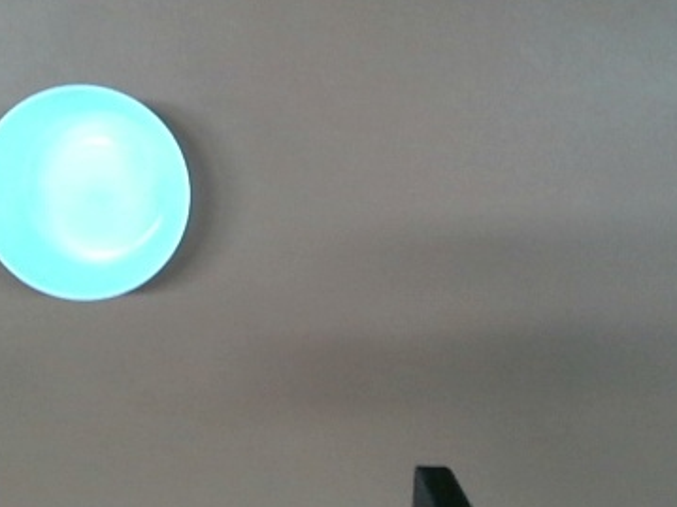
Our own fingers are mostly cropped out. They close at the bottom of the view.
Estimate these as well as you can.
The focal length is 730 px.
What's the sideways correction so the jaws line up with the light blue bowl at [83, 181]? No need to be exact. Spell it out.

Nine centimetres left

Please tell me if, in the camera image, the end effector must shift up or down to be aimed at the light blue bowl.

Up

